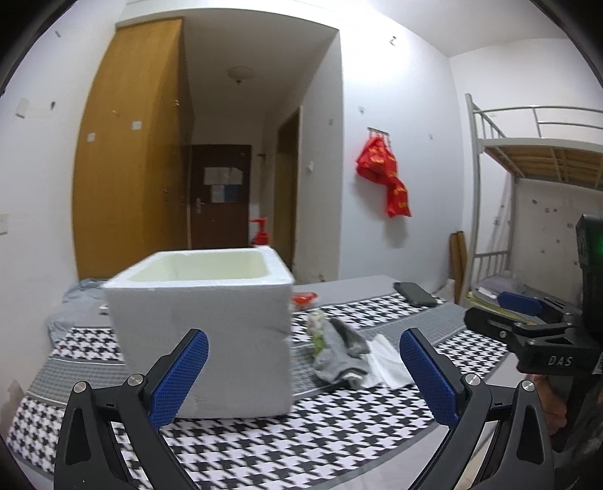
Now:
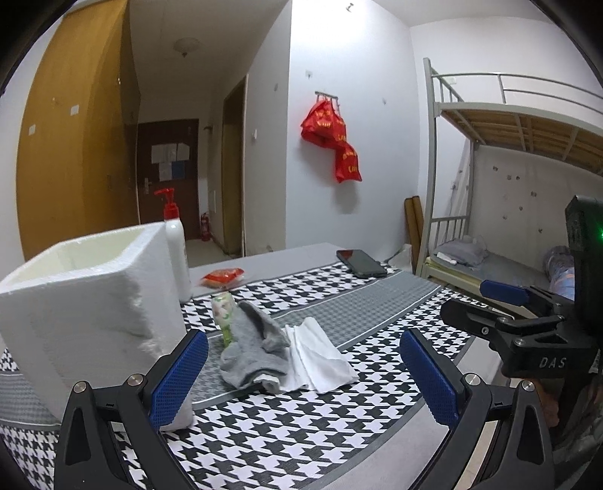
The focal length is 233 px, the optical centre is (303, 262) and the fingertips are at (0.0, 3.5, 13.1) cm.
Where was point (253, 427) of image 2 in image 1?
[342, 412]
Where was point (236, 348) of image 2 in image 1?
[329, 352]
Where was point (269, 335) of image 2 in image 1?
[355, 344]
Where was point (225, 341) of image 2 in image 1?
[317, 348]
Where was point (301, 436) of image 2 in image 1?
[379, 419]
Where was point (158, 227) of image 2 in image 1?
[271, 251]
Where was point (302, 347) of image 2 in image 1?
[375, 356]
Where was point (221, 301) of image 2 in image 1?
[317, 316]
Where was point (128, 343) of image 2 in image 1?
[273, 337]
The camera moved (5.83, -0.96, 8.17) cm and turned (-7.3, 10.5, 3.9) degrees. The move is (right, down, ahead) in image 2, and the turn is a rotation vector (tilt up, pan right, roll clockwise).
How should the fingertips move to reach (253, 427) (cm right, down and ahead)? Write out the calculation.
Same point in image 1: (342, 412)
Lens distortion: too large to triangulate
Estimated depth ≈ 17.3 cm
Right of the camera ≈ -4.6 cm
Down from the camera ≈ 15.3 cm
From the fingertips = (right, down, depth) - fingertips = (-4.6, 15.3, 17.3) - (0.0, 3.5, 13.1) = (-4.6, 11.8, 4.2) cm
Between the fingers? no
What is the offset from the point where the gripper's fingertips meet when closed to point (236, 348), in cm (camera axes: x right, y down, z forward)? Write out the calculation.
Same point in image 1: (329, 352)
Lens distortion: too large to triangulate
Estimated depth ≈ 23.3 cm
Right of the camera ≈ -7.2 cm
Down from the camera ≈ 9.3 cm
From the fingertips = (right, down, depth) - fingertips = (-7.2, 9.3, 23.3) - (0.0, 3.5, 13.1) = (-7.2, 5.8, 10.2) cm
Between the fingers? no
